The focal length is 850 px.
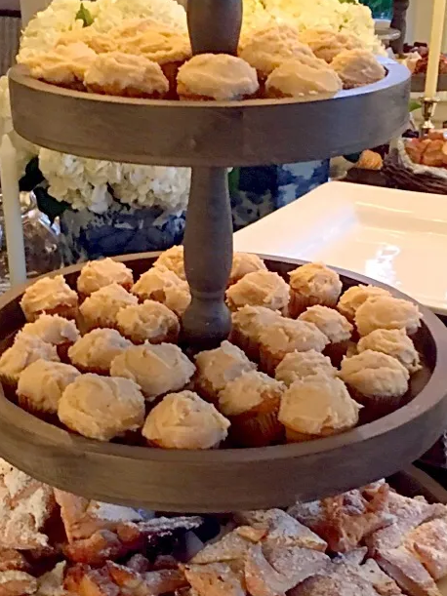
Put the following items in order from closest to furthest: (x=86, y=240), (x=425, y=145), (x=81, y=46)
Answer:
(x=81, y=46)
(x=86, y=240)
(x=425, y=145)

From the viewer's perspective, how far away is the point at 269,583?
0.65 meters

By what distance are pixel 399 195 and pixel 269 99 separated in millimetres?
1025

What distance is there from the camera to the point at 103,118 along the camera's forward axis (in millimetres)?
507

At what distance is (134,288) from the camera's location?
787 mm

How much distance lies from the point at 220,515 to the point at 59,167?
1.85 feet

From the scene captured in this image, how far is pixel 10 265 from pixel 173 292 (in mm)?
432

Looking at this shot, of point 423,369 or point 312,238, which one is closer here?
point 423,369

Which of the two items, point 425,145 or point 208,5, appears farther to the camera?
point 425,145

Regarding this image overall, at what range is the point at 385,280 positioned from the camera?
127 centimetres

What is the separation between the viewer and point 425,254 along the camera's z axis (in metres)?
1.35

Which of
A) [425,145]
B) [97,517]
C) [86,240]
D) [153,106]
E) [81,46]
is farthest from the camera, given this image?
[425,145]

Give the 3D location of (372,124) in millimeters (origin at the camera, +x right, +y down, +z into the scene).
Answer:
(94, -110, 547)

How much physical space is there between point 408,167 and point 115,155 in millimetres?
1257

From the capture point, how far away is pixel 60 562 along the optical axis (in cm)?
73

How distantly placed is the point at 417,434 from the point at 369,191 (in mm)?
985

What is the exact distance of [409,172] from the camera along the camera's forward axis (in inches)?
65.9

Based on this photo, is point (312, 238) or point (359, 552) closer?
point (359, 552)

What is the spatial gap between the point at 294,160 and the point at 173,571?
1.18 ft

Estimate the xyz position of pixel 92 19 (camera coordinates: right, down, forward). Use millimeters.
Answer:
(-184, -389, 1208)

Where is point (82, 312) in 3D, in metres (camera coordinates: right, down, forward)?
(-0.12, 0.01, 0.75)

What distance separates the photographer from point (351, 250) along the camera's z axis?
138 centimetres

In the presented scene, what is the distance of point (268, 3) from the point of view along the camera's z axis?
136cm
